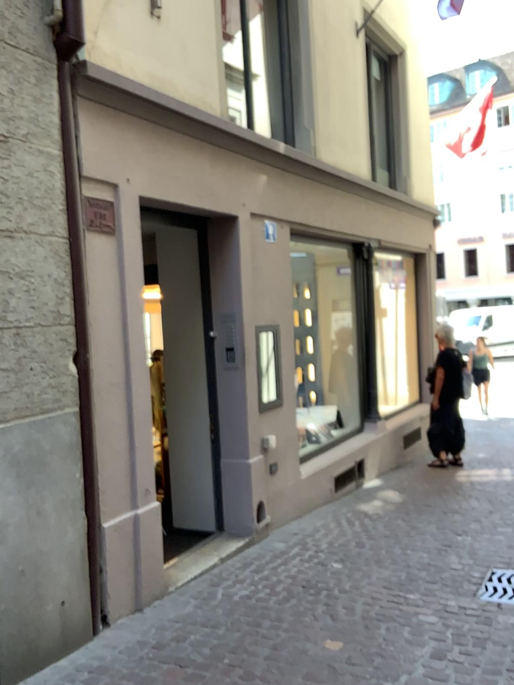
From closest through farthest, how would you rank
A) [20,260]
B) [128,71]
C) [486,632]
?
1. [20,260]
2. [486,632]
3. [128,71]

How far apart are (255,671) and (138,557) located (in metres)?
1.06

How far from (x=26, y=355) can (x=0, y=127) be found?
3.28 feet

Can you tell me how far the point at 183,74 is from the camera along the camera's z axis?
14.7 feet

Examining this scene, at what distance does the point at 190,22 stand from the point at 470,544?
404 centimetres

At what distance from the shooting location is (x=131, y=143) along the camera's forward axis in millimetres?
3955

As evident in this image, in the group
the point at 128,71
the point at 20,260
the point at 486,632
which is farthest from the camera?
the point at 128,71

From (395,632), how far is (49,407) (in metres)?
2.01

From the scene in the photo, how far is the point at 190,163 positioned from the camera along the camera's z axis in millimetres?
4471

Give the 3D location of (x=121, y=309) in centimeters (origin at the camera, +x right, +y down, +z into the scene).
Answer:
(-73, -18, 381)

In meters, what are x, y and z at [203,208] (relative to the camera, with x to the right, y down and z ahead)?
(-0.35, -0.88, 4.62)

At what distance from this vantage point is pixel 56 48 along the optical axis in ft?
11.1

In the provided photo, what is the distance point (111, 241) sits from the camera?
12.3ft

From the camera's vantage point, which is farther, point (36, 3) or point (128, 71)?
point (128, 71)

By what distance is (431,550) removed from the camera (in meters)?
4.84

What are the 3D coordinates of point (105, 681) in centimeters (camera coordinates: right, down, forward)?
(-64, 144, 305)

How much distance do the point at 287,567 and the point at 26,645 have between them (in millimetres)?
1867

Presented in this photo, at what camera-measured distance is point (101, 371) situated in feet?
12.0

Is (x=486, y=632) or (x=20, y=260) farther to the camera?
(x=486, y=632)

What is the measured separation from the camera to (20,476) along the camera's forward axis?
312 cm

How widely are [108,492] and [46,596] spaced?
0.62 meters

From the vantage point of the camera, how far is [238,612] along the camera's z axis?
379 centimetres

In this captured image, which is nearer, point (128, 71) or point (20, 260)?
point (20, 260)
